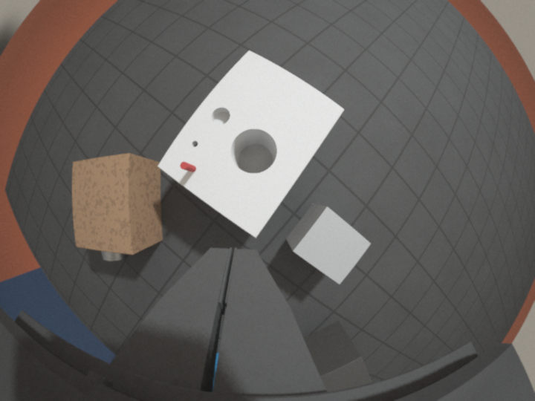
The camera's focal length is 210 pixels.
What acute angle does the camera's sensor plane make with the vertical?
About 87 deg.

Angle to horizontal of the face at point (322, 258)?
About 0 deg.

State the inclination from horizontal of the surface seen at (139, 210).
About 90 deg.

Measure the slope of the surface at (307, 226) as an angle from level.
About 89 deg.

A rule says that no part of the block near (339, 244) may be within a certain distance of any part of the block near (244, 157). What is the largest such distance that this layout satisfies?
About 0.03 m.

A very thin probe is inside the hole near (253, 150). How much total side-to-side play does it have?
About 0.03 m.

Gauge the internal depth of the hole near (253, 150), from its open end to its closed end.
About 0.04 m.

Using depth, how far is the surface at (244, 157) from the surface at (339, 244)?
About 0.10 m.

